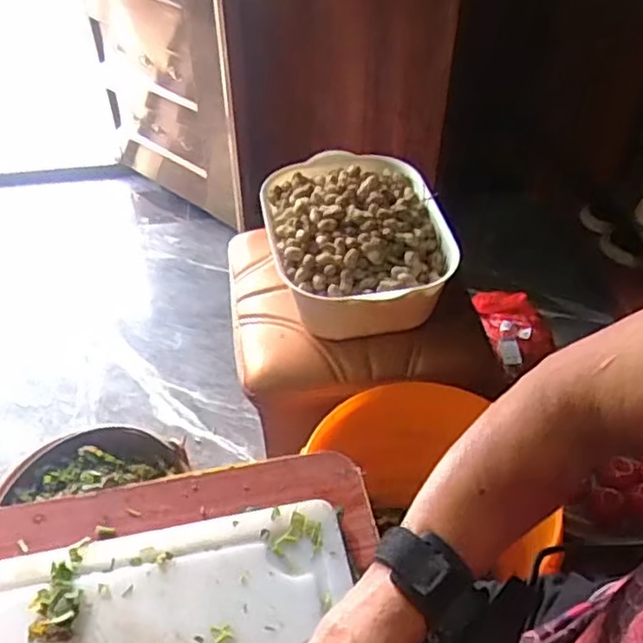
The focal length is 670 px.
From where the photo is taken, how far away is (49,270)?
72.27 inches

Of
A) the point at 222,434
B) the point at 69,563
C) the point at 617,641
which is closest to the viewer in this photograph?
the point at 617,641

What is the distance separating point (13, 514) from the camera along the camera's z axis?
56.0cm

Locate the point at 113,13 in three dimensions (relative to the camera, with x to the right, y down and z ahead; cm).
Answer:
(-54.6, -80.7, 175.2)

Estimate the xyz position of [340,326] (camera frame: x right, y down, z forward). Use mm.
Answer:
(25, 6, 900)

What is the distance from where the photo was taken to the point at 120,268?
180.8cm

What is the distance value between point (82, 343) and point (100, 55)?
92.0 cm

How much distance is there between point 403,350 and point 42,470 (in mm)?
545

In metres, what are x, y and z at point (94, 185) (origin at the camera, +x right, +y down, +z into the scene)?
(-0.731, -0.440, 2.155)

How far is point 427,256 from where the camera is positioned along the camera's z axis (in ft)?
3.085

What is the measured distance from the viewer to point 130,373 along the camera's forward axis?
1.399 metres

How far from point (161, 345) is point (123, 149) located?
3.126 ft

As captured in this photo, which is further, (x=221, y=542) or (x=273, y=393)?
(x=273, y=393)

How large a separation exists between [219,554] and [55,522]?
0.472 feet

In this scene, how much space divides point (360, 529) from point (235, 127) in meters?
1.416

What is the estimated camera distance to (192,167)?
76.48 inches

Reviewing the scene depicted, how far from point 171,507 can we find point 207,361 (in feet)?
2.870

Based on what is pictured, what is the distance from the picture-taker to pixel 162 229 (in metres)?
1.931

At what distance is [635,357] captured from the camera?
0.350 m

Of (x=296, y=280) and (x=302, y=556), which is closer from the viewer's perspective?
(x=302, y=556)

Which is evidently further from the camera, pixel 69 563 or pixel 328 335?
pixel 328 335

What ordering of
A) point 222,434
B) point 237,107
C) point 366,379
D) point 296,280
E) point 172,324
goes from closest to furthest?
point 296,280 → point 366,379 → point 222,434 → point 172,324 → point 237,107

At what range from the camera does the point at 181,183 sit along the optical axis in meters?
2.027
